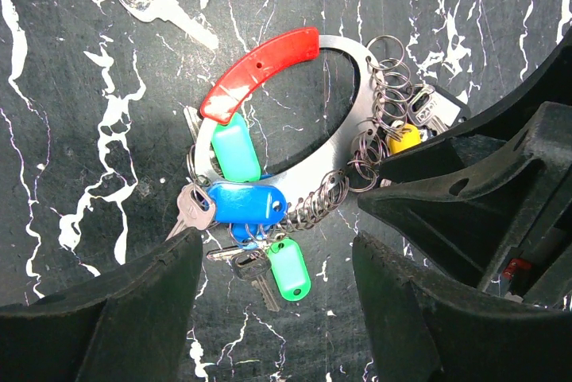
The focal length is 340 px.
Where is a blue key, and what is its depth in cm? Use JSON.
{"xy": [251, 204], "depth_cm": 19.5}
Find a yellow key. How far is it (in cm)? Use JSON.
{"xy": [410, 135], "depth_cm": 23.2}
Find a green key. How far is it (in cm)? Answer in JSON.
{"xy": [288, 267], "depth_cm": 22.9}
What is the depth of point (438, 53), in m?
0.229
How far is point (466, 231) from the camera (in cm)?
15.1
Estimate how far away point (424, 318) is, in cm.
7.5
